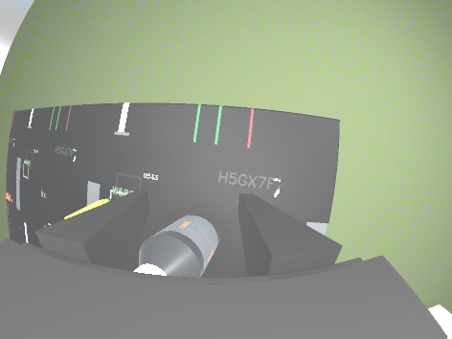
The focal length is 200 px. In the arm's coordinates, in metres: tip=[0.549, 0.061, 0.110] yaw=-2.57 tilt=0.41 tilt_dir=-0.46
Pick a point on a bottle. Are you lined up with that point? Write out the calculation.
Bottle: pixel (180, 247)
Where the gripper would land: (227, 184)
Gap right in the image ≈ -0.024 m
Gap up in the image ≈ -0.046 m
Image right, in the arm's axes = (cos(yaw), sin(yaw)) = (cos(-2.57), sin(-2.57)) = (-0.841, -0.541)
Image up, in the arm's axes = (-sin(yaw), cos(yaw)) = (0.541, -0.841)
Move = gap right * image right + gap up * image up = -0.024 * (-0.841, -0.541) + (-0.046) * (0.541, -0.841) = (-0.005, 0.052) m
New position = tip + move = (0.549, 0.061) + (-0.005, 0.052) = (0.544, 0.113) m
Distance to move = sqrt((-0.005)^2 + 0.052^2) = 0.052 m
Lined up (within 0.02 m)? 0.052 >= 0.02, so no
